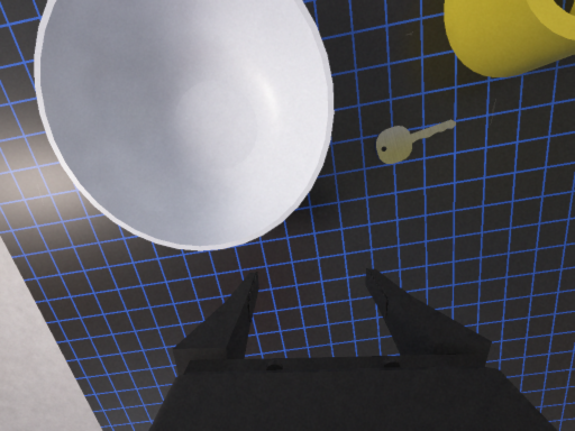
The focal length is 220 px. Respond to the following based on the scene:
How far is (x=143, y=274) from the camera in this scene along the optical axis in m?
0.20

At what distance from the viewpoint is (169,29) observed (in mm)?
133

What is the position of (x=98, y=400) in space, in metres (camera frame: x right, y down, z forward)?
(-0.202, 0.197, 0.232)

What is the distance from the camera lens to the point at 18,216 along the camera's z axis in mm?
182

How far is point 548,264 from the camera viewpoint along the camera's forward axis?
18.9cm

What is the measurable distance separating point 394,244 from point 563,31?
146mm

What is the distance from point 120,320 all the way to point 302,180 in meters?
0.22

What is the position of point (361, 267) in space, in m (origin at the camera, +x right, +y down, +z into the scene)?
(0.065, 0.046, 0.191)

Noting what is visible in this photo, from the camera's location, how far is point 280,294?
0.652ft

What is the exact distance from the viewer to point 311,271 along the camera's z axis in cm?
19.2

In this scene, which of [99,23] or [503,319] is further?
[503,319]

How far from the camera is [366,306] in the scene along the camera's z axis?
0.659 ft

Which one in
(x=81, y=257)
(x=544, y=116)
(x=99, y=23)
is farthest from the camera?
(x=81, y=257)

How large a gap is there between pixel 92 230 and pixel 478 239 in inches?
12.89

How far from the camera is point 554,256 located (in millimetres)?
187

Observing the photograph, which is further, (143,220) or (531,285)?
(531,285)

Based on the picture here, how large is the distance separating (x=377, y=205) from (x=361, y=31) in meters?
0.12
